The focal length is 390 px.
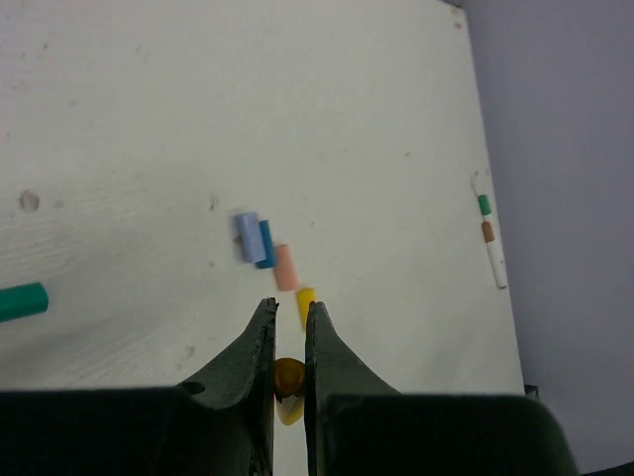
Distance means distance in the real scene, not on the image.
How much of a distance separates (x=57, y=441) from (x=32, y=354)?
163mm

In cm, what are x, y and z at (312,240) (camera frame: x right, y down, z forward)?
(-0.8, 0.0, 29.2)

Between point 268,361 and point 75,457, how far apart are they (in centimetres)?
6.4

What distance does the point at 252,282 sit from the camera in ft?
0.806

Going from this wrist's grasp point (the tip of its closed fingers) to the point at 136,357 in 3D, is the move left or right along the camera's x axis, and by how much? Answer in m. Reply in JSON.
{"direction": "left", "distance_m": 0.083}

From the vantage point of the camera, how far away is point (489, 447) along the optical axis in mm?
30

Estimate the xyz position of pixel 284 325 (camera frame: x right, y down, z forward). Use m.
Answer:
(-0.026, 0.058, 0.265)

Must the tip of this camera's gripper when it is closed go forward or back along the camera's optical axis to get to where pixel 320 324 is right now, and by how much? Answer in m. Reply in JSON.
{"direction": "back", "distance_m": 0.035}

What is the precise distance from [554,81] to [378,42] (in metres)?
0.366

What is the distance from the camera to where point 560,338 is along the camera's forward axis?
0.692 metres

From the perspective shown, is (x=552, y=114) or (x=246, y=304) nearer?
(x=246, y=304)

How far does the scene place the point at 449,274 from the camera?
482mm

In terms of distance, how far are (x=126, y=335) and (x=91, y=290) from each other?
0.091ft

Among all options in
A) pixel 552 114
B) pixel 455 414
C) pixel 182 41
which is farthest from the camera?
pixel 552 114

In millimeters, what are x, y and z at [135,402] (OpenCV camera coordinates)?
(-16, 14, 32)

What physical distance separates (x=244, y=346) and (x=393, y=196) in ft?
1.034

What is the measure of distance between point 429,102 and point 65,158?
410mm

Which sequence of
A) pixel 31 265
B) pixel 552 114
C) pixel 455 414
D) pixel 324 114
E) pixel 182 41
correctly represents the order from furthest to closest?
pixel 552 114 → pixel 324 114 → pixel 182 41 → pixel 31 265 → pixel 455 414

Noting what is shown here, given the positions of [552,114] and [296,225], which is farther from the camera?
[552,114]

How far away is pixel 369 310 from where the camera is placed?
343 millimetres

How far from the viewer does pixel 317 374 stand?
79 millimetres

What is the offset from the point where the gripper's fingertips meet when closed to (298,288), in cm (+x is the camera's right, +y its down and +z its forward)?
(-0.9, 0.9, 12.9)

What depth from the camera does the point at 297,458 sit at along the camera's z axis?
0.870ft

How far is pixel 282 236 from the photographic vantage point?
0.882ft

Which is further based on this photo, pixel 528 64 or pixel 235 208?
pixel 528 64

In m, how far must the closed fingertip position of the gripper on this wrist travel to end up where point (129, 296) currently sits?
0.095

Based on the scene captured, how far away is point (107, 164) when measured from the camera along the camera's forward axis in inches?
7.22
